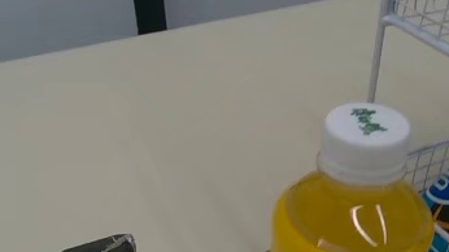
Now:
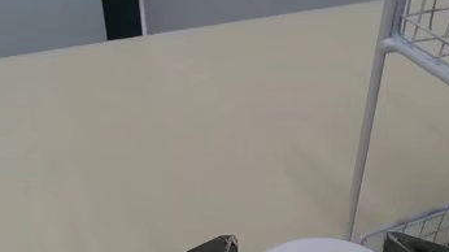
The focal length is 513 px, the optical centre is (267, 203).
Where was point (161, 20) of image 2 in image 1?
[182, 15]
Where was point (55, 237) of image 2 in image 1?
[133, 183]
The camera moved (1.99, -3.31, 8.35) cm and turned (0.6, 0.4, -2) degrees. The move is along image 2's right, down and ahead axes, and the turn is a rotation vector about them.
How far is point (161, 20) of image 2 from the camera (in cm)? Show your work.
Same point in image 1: (182, 15)
Lens distortion: small
Without the rotation = (182, 15) rotated by (-0.6, -0.4, 2) degrees = (185, 18)
Parallax in x = 185 - 161 = 24 px
Pixels from centre = 185 - 267 = -82 px
Depth = (focal length * move right - pixels from centre * move ahead) / parallax = (513 * 1.99 - (-82) * 8.35) / 24 = (1020.87 - (-684.7)) / 24 = 1705.57 / 24 = 71.1 cm
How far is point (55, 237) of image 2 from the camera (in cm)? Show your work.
Same point in image 1: (133, 183)
Lens distortion: small
Without the rotation = (133, 183) rotated by (-0.6, -0.4, 2) degrees = (130, 184)
Parallax in x = 130 - 55 = 75 px
Pixels from centre = 130 - 267 = -137 px
Depth = (focal length * move right - pixels from centre * move ahead) / parallax = (513 * 1.99 - (-137) * 8.35) / 75 = (1020.87 - (-1143.95)) / 75 = 2164.82 / 75 = 28.9 cm
